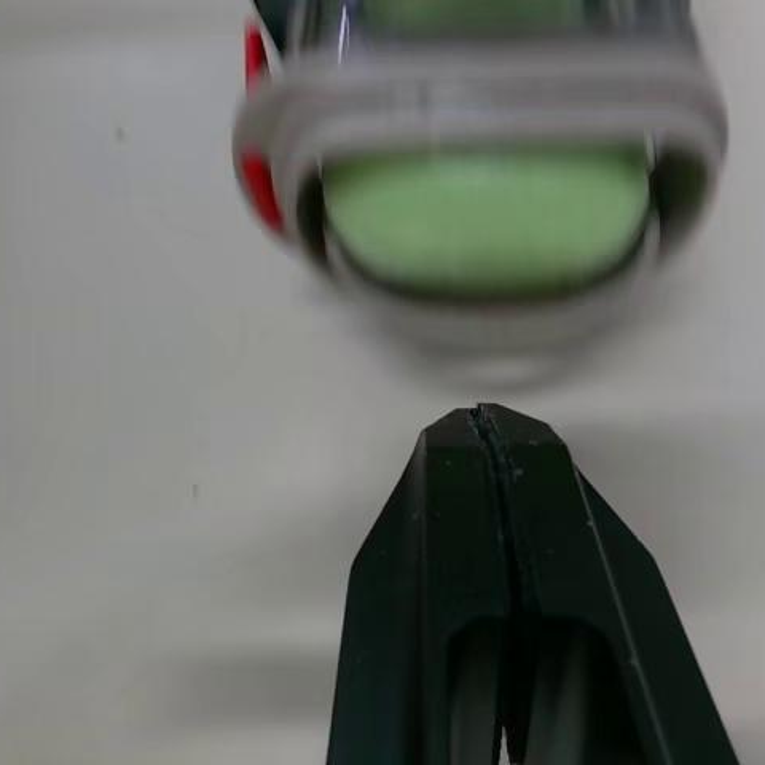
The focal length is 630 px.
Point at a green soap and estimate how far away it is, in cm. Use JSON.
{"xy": [451, 215], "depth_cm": 10.2}
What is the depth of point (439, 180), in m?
0.100
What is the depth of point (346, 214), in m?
0.105
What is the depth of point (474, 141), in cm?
9.7
